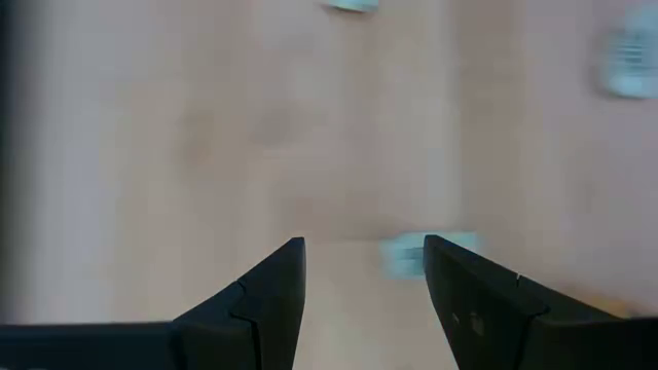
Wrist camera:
depth to the sachet at 409,254: 210 mm
depth reading for the spot at 263,250: 213 mm
Euclidean distance the sachet at 409,254 to the spot at 262,182: 104 mm
